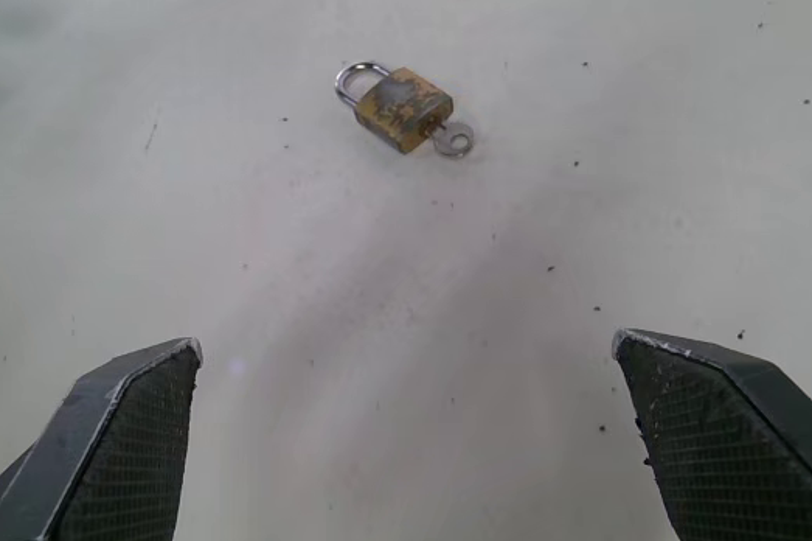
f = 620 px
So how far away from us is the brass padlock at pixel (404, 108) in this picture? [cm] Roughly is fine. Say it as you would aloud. Eighteen centimetres
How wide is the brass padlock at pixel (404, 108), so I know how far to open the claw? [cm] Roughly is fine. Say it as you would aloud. Two centimetres
